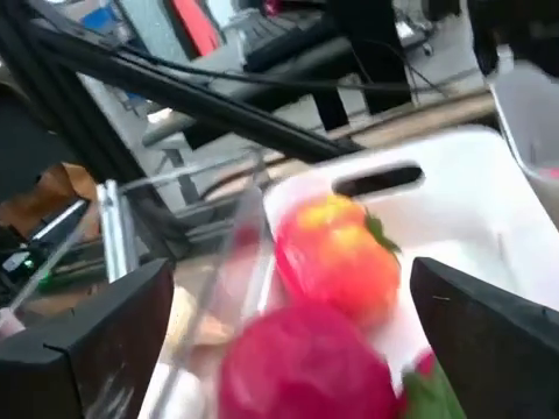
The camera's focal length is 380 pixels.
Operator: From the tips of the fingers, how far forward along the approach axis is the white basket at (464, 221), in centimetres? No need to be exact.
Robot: ~14 centimetres
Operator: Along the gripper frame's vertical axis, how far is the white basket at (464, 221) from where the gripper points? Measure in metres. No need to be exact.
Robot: 0.04 metres down
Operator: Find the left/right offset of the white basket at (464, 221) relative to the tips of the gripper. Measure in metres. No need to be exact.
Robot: 0.13 metres right
